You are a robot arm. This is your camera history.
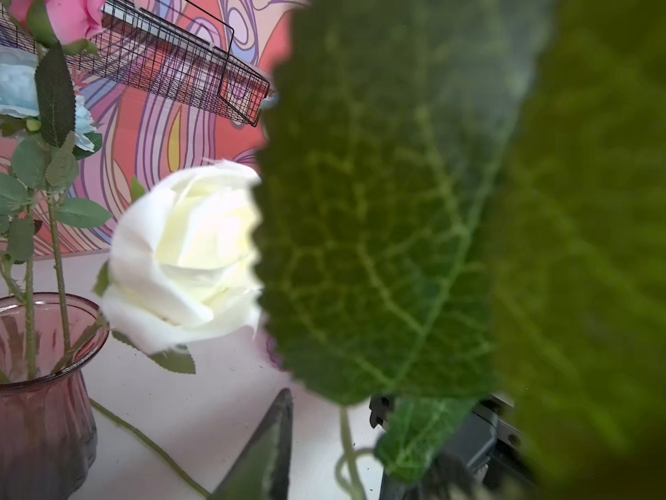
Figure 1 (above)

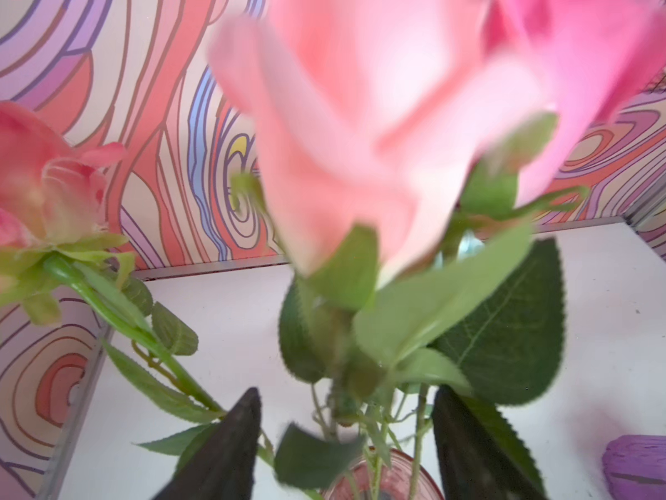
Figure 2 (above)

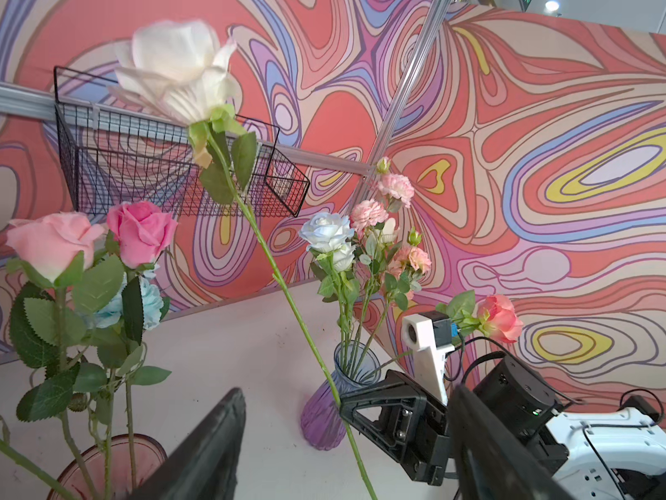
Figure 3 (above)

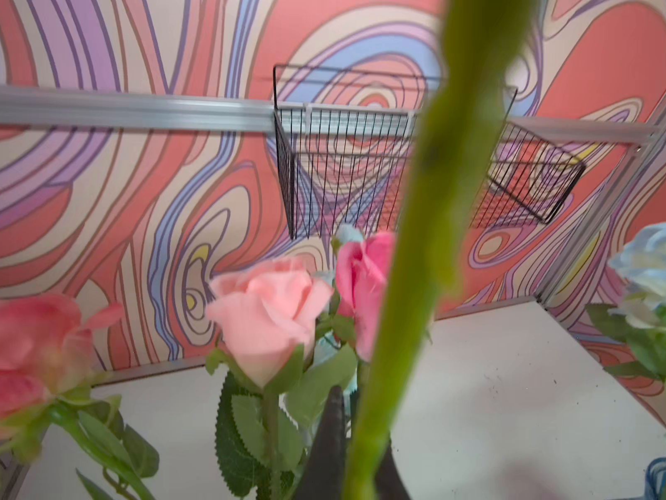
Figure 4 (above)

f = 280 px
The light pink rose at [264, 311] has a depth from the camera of 11.3 cm.
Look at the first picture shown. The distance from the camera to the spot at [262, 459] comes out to 6.7 cm.
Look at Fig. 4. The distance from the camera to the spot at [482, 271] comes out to 70.8 cm.
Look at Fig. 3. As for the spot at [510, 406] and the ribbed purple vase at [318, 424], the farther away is the ribbed purple vase at [318, 424].
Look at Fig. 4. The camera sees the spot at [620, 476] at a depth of 46.9 cm.
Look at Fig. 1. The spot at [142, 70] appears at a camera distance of 56.0 cm.
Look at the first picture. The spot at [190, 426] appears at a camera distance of 43.7 cm.
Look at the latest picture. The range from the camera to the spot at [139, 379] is 55.9 cm.
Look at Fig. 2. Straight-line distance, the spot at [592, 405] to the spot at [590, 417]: 2.0 cm.
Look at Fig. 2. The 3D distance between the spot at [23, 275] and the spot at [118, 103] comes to 36.9 cm.
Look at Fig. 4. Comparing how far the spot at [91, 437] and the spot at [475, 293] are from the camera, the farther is the spot at [475, 293].
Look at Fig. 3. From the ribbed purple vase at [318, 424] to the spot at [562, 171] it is 75.7 cm.
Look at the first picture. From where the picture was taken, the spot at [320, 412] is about 54.0 cm away.
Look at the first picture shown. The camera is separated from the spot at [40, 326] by 27.6 cm.
